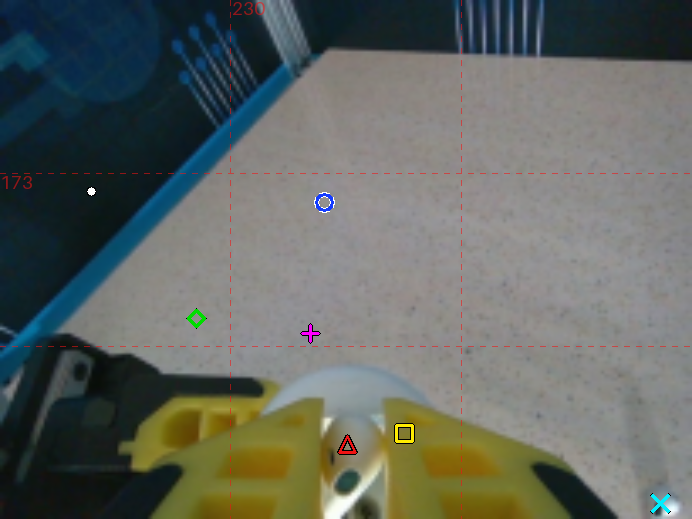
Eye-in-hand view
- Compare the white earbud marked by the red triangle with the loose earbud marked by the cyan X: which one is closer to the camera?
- The white earbud.
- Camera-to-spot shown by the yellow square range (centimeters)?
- 7.3cm.
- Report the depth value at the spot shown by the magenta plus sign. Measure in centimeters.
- 41.4cm.
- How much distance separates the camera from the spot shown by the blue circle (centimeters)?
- 51.7cm.
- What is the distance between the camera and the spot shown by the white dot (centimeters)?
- 59.1cm.
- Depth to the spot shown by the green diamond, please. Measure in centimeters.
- 47.2cm.
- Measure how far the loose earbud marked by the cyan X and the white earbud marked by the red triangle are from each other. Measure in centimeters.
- 27.3cm.
